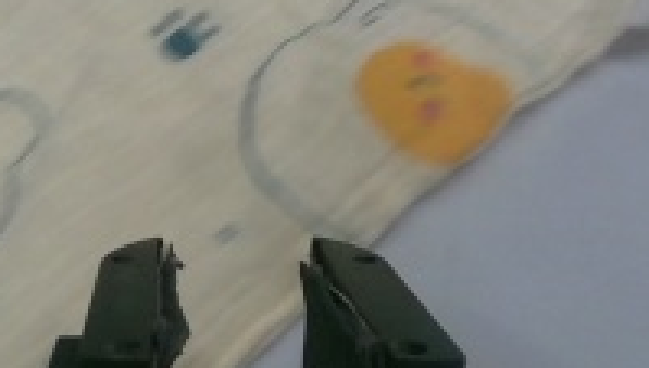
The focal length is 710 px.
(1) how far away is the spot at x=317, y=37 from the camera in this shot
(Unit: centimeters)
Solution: 19.5 cm
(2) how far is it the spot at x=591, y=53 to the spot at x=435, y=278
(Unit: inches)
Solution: 3.2 in
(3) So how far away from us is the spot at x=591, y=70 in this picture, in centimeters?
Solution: 19.9 cm
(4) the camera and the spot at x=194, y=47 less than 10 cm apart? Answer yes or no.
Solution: no
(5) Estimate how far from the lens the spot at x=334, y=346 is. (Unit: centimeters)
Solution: 8.9 cm
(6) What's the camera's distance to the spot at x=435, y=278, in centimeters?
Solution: 15.8 cm
